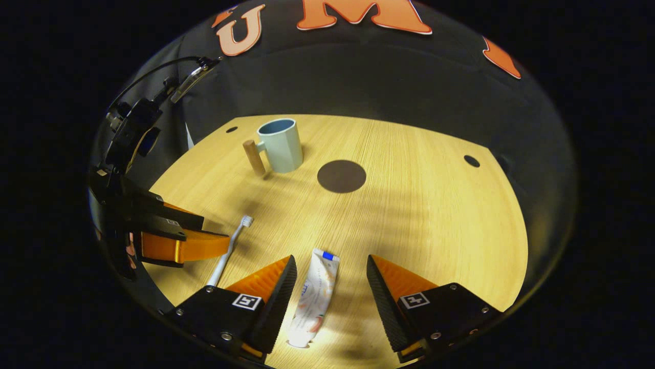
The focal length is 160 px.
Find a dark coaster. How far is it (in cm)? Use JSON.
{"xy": [342, 175], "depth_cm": 30.8}
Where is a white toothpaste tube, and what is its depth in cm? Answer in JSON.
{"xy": [324, 265], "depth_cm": 17.3}
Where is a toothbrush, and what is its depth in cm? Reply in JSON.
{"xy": [246, 221], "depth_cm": 23.7}
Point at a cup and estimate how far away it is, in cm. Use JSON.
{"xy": [285, 152], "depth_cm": 29.2}
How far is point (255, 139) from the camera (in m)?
0.450
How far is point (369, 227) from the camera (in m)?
0.228
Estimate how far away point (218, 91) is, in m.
0.509
